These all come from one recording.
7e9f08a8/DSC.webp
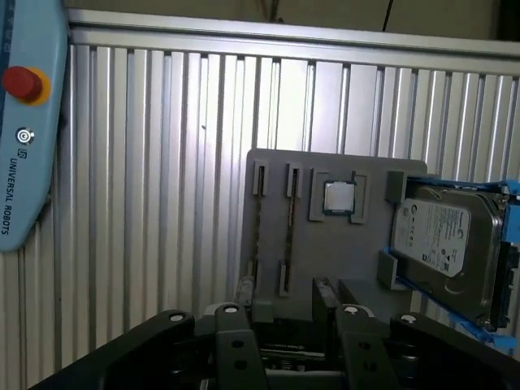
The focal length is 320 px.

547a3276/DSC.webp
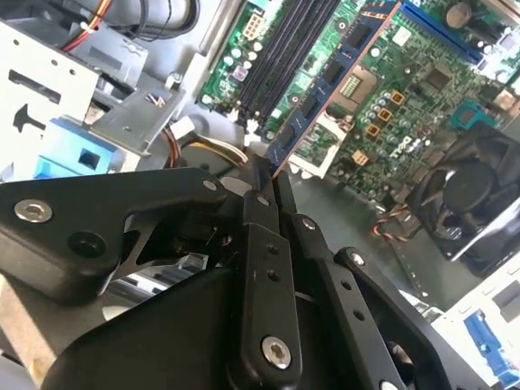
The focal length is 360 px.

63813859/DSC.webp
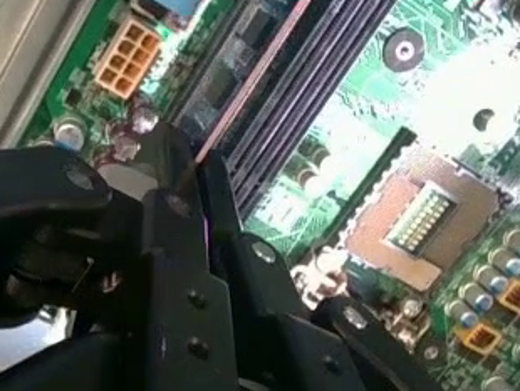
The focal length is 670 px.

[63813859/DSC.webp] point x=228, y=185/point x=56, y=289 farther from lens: Point x=228, y=185
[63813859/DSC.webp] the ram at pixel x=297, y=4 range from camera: 17.2 cm
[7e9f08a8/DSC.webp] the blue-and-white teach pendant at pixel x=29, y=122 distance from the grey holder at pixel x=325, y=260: 34.4 cm
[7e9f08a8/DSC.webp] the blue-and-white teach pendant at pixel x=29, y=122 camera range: 31.7 cm
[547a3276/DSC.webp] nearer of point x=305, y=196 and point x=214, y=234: Point x=214, y=234
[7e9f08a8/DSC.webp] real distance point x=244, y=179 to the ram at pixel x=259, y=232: 6.2 cm
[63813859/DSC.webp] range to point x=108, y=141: 17.3 cm
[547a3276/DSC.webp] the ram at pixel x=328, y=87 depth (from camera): 14.5 cm
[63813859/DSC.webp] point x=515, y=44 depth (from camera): 20.1 cm
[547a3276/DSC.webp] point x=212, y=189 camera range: 11.0 cm
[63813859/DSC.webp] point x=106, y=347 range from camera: 8.4 cm
